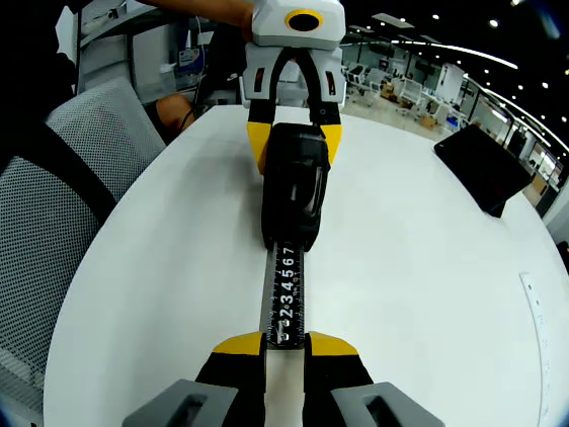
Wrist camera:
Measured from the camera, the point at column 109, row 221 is 175 mm away.
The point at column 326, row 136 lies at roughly 180 mm from the camera.
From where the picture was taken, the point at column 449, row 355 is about 106 mm away.
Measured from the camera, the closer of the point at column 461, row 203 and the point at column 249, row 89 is the point at column 249, row 89.
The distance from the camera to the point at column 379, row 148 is 336 mm.
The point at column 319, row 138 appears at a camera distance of 152 mm.
